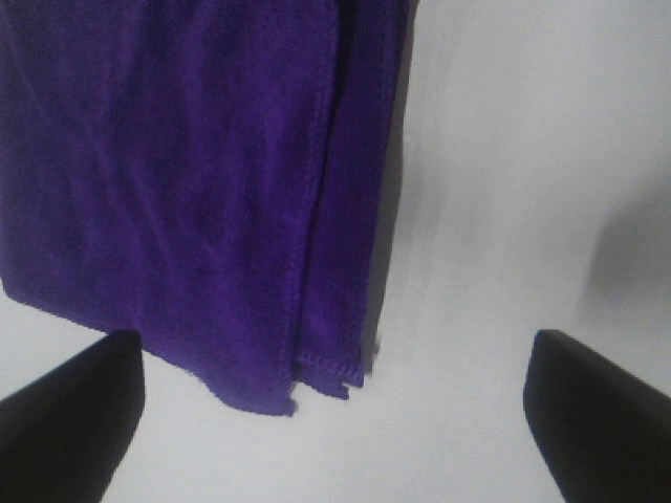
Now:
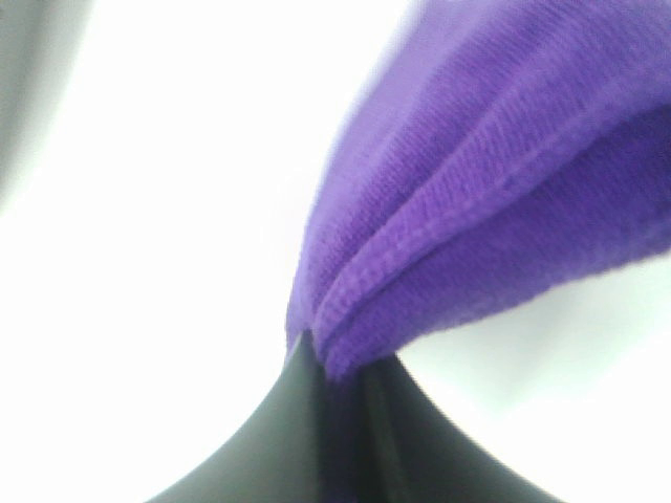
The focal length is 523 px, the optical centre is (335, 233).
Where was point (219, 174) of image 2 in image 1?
out of view
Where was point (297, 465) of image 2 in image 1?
on the gripper
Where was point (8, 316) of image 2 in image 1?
out of view
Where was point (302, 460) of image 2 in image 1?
on the gripper
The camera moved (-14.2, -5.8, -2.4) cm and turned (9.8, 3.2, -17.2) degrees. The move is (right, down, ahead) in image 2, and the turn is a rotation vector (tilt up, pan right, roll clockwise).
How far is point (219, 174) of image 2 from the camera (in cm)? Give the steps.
Match in image 1: out of view, so can't triangulate
Depth by eye ≈ 27.5 cm
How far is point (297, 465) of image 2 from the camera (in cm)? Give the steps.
Match in image 1: it moves with the camera, so can't triangulate
Depth by eye ≈ 6.9 cm
